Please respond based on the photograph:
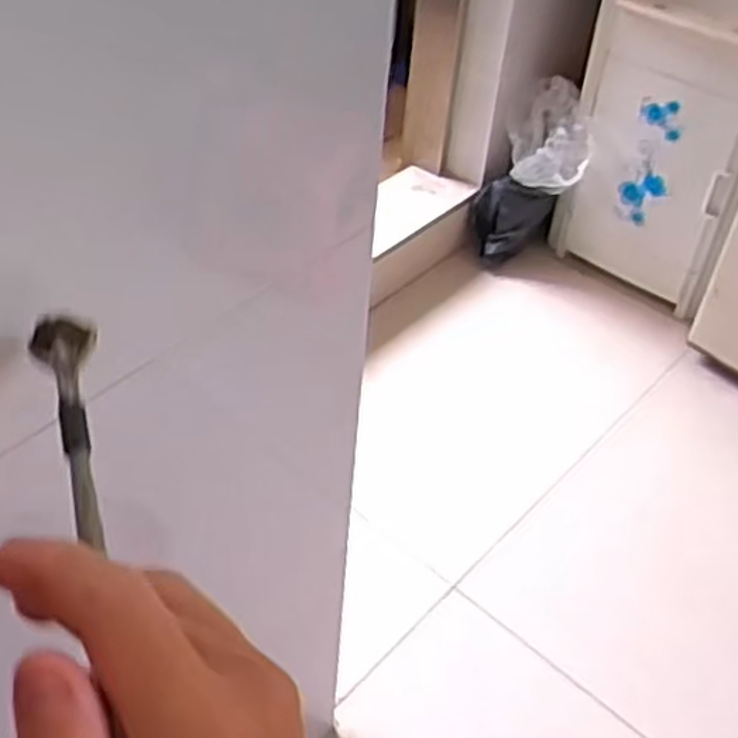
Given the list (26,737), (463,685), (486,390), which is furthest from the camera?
(486,390)

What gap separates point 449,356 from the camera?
1343mm

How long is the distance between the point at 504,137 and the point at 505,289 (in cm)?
22.8

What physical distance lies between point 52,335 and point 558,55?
3.528ft

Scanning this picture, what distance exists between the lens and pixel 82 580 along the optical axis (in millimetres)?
240

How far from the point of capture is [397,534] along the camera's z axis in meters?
1.064

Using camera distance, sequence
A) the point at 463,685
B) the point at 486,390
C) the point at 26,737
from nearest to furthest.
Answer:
the point at 26,737 < the point at 463,685 < the point at 486,390

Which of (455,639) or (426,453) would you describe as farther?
(426,453)

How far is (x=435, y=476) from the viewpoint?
116.6 cm

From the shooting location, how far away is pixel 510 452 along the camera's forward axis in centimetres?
118.6

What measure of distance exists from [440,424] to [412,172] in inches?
16.08

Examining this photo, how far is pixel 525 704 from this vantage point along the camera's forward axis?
93.7 cm

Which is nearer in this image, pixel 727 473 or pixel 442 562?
pixel 442 562

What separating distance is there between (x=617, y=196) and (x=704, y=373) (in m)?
0.261

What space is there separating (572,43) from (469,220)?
0.282 m

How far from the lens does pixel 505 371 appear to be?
51.31 inches

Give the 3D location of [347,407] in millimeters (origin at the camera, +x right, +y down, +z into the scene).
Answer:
(-14, 25, 601)

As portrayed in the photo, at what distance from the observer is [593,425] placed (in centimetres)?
117.6

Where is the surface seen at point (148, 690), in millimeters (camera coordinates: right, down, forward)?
(-54, 79, 226)

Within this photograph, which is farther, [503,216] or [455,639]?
[503,216]

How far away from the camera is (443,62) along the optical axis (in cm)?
128.7

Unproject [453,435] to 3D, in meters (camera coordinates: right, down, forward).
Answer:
(0.111, 0.087, 1.235)

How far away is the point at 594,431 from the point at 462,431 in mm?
172
